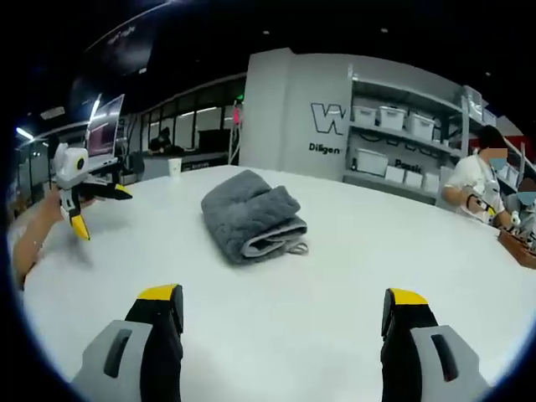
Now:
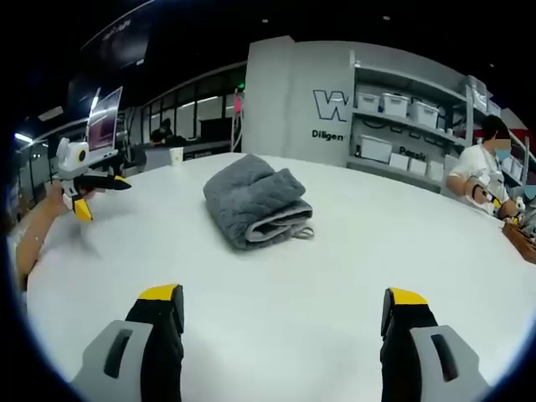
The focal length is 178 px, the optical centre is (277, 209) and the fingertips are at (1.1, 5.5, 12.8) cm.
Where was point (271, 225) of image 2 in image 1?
[267, 241]
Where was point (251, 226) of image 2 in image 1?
[247, 242]
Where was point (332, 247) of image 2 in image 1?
[325, 262]
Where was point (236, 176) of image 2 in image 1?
[233, 191]
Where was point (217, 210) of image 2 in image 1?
[214, 224]
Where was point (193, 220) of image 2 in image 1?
[190, 233]
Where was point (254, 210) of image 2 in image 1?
[250, 226]
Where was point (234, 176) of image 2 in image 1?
[232, 191]
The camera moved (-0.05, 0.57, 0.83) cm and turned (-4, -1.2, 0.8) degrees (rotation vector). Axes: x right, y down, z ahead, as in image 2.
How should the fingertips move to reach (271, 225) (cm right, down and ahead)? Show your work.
In image 1: (267, 241)
Lens distortion: small
Corrected for the turn = (267, 241) rotated by (4, 1.2, -0.8) degrees = (271, 228)
Parallax in y = 228 − 225 = 3 px, too small to triangulate
Estimated depth ≈ 25.2 cm
Right of the camera = (x − centre x) × depth / focal length = (271 − 277) × 25.2 / 178 = -0.8 cm
Down from the camera = (y − centre y) × depth / focal length = (225 − 209) × 25.2 / 178 = 2.3 cm
From the fingertips = (right, down, depth) − fingertips = (-0.8, 2.3, 25.2) − (1.1, 5.5, 12.8) = (-1.9, -3.2, 12.4) cm
If I closed now, would that point be between the fingertips? no
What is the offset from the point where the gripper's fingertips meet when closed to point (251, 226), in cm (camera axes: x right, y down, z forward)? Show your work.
In image 1: (247, 242)
Lens distortion: small
Corrected for the turn = (247, 242) rotated by (4, 1.2, -0.8) degrees = (251, 230)
Parallax in y = 230 − 226 = 4 px, too small to triangulate
Estimated depth ≈ 22.0 cm
Right of the camera = (x − centre x) × depth / focal length = (251 − 277) × 22.0 / 178 = -3.2 cm
Down from the camera = (y − centre y) × depth / focal length = (226 − 209) × 22.0 / 178 = 2.1 cm
From the fingertips = (right, down, depth) − fingertips = (-3.2, 2.1, 22.0) − (1.1, 5.5, 12.8) = (-4.3, -3.4, 9.2) cm
If I closed now, would that point be between the fingertips? no
